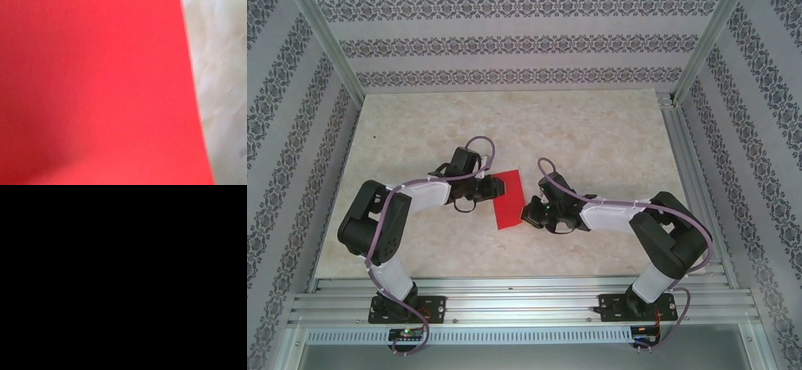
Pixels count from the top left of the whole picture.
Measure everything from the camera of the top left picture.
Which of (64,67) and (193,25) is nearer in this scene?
(64,67)

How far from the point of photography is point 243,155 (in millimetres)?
211

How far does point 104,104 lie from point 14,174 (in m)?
0.040

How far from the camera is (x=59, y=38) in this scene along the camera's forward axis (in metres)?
0.109

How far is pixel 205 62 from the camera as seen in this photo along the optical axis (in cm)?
17.7

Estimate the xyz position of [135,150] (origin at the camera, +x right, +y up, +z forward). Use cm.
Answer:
(0.4, -2.3, 13.5)

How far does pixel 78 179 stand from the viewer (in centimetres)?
11.9

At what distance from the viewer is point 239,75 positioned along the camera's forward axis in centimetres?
20.1

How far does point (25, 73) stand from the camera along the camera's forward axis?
0.338 feet

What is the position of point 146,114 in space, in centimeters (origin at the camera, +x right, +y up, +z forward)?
(0.9, -0.9, 13.6)

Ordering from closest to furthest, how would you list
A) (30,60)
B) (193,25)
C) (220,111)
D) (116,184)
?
(30,60) < (116,184) < (193,25) < (220,111)

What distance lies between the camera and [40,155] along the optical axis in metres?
0.109

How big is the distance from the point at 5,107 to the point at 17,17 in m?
0.028

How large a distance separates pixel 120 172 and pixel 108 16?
2.35 inches

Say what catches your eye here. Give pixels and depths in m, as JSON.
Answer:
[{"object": "red sheet", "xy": [49, 51], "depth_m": 0.107}]

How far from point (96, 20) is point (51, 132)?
42 mm

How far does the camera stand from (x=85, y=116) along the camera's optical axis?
11.8cm

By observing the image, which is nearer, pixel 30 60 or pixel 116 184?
pixel 30 60
